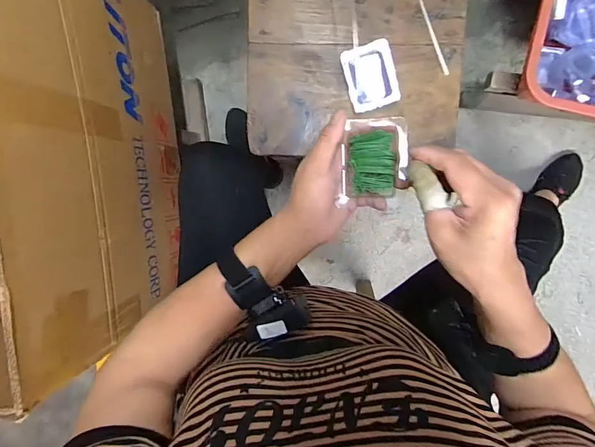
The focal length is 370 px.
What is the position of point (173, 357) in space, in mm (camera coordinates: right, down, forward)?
(-109, 117, 328)

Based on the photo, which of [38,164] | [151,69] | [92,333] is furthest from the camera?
[151,69]

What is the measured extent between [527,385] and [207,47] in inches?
40.07

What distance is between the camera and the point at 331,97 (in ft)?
1.844

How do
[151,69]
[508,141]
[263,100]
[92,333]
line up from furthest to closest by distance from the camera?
[508,141] > [151,69] > [263,100] > [92,333]

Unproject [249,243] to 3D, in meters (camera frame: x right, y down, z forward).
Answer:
(-0.045, 0.018, 0.350)

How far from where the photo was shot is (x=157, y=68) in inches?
28.71

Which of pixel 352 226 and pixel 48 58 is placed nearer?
pixel 48 58

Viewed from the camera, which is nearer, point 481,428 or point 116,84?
point 481,428

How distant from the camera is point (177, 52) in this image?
40.02 inches

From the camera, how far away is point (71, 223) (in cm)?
44.5

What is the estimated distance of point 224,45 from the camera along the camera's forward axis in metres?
1.004

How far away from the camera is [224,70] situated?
3.351 ft

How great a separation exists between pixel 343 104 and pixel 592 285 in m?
0.996

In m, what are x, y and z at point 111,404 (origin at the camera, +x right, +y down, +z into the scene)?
(-0.146, 0.141, 0.292)

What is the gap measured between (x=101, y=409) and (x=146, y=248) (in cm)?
36.1

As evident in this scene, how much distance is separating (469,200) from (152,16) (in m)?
0.713

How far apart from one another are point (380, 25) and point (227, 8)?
0.571 meters

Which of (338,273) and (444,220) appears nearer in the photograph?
(444,220)

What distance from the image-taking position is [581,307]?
1.079m

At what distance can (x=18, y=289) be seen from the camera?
1.208 feet

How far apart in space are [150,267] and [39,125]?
289 mm

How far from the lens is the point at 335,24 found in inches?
21.71
